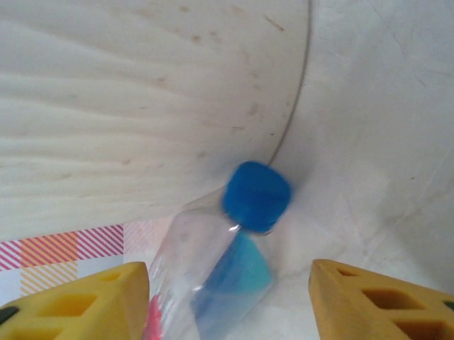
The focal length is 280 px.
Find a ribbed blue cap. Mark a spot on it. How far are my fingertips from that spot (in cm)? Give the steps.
Where the fingertips would meet: pixel (228, 275), depth ≈ 9.3 cm
Ribbed blue cap: pixel (257, 195), depth ≈ 12.4 cm
Ahead = object depth − fingertip depth = 12.4 − 9.3 = 3.1 cm
Right of the fingertips ≈ 1.4 cm
Down from the fingertips ≈ -2.4 cm
Total distance = √(ahead² + right² + down²) = √(3.1² + 1.4² + (-2.4)²) = 4.2 cm
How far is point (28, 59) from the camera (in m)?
0.072
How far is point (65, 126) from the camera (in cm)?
8.4
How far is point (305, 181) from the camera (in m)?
0.140
